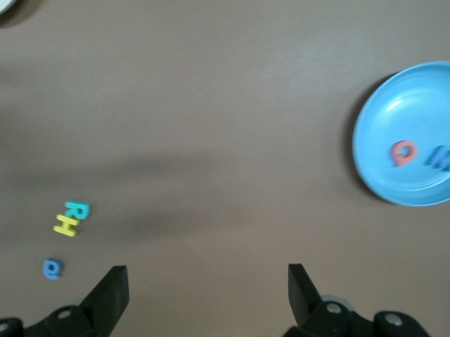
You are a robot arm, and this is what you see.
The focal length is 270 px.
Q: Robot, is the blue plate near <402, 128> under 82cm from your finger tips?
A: yes
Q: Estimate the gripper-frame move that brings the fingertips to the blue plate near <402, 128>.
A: 26.7cm right, 9.3cm up, 23.5cm forward
